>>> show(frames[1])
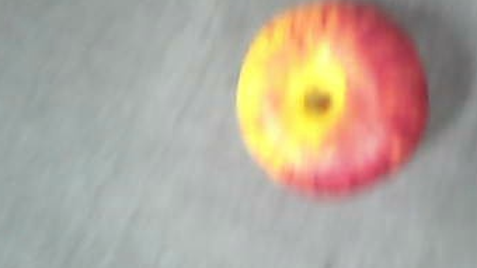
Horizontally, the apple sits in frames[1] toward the right.
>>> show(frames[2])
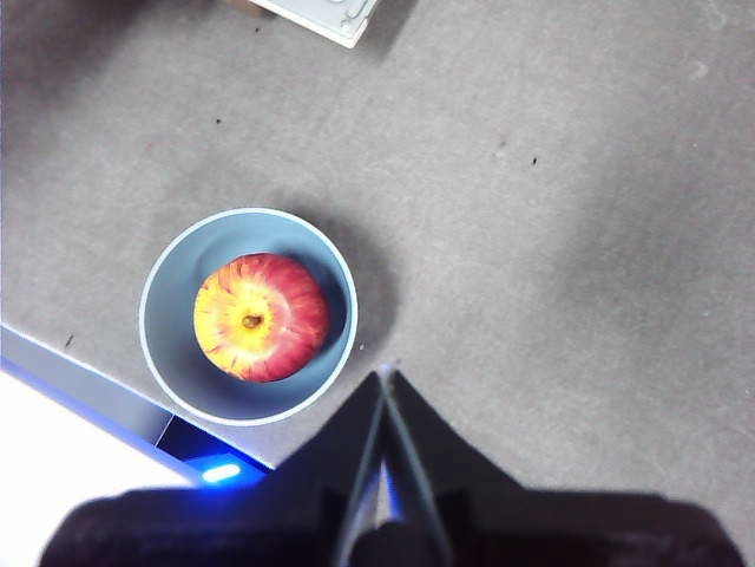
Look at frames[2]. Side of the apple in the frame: left.
